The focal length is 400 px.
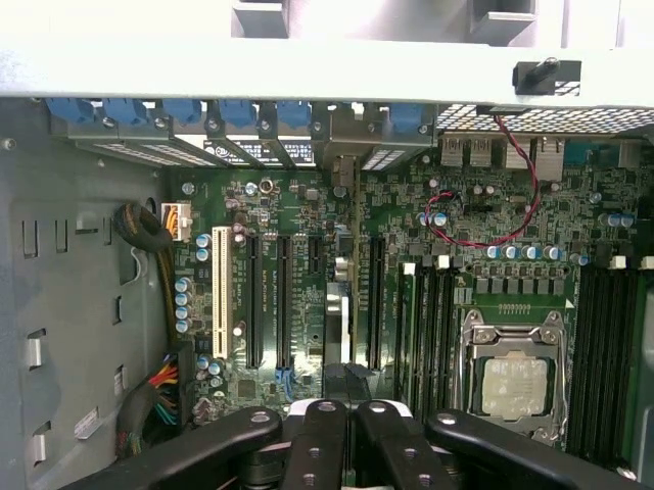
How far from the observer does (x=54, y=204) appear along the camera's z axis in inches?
6.35

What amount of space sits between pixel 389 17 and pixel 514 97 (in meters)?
0.191

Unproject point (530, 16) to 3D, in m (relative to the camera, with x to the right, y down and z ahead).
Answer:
(0.120, -0.137, 0.233)

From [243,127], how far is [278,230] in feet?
0.386

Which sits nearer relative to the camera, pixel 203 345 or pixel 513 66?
pixel 513 66

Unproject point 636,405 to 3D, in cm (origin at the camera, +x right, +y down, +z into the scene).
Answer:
(21.6, 10.9, 27.7)

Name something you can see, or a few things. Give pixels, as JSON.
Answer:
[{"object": "gpu", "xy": [338, 316]}]

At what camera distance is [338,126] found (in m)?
0.153

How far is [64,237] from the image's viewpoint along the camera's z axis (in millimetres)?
169

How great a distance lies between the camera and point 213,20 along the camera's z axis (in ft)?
0.894

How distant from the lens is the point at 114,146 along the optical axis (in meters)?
0.173

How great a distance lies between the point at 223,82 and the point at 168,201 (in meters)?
0.171

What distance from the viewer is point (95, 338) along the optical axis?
19.3 cm

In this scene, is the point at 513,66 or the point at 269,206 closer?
the point at 513,66

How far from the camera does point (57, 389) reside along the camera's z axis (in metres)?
0.166

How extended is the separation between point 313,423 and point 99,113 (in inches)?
5.41

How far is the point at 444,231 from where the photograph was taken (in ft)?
0.879

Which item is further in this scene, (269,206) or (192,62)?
(269,206)
